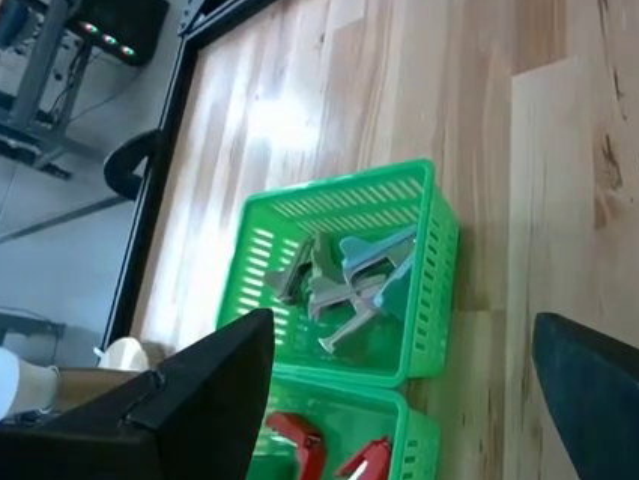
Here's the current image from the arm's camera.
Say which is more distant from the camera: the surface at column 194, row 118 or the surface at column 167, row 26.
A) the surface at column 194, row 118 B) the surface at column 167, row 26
B)
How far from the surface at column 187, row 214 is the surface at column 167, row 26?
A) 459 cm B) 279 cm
B)
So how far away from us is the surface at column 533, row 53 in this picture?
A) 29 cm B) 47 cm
A)
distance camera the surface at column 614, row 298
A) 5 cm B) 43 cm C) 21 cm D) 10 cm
C)
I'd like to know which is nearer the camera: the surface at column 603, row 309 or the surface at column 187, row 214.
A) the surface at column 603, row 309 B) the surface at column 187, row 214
A)
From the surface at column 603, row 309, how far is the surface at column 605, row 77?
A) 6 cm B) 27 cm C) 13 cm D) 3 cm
C)
